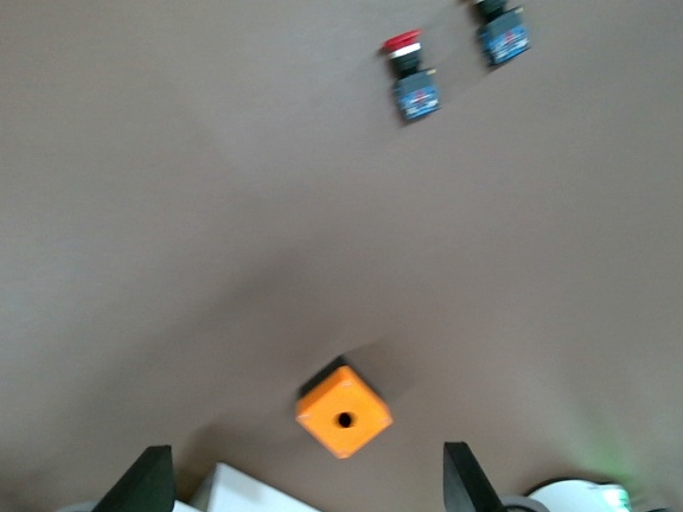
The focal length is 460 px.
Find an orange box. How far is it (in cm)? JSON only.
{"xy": [339, 408], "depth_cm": 50.4}
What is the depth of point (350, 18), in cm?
44.5
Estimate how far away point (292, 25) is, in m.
0.442
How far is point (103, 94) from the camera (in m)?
0.445
